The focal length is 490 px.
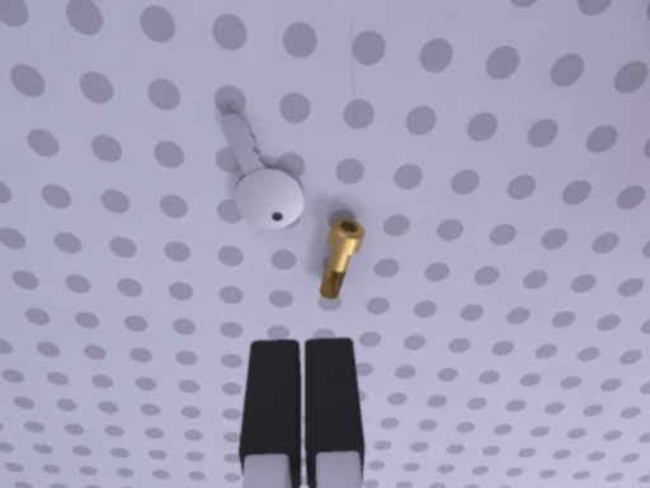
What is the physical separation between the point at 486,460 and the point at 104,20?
0.278m

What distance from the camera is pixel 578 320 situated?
0.691ft

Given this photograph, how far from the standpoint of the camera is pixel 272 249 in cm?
18.6

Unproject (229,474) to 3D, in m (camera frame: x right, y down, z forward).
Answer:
(-0.055, 0.133, 0.281)

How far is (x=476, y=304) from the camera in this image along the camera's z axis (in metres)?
0.204

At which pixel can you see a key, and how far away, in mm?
(262, 181), 165 mm

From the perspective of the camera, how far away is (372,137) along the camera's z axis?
160 millimetres

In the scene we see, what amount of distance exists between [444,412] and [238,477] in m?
0.127

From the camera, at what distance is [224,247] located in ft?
0.608

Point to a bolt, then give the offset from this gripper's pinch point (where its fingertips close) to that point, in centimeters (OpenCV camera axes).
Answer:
(340,254), offset (1.0, -2.1, 7.1)

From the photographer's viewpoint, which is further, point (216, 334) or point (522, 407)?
point (522, 407)

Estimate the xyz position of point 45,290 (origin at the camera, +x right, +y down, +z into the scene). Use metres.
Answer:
(-0.114, 0.019, 0.197)

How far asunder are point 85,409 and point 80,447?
3.6 centimetres

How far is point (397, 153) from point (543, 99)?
4.8cm

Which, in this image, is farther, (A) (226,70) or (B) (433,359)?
(B) (433,359)

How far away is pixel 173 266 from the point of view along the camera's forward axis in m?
0.190

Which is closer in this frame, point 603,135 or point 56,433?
point 603,135

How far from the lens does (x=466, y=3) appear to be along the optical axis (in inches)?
5.37

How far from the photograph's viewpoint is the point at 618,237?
184mm
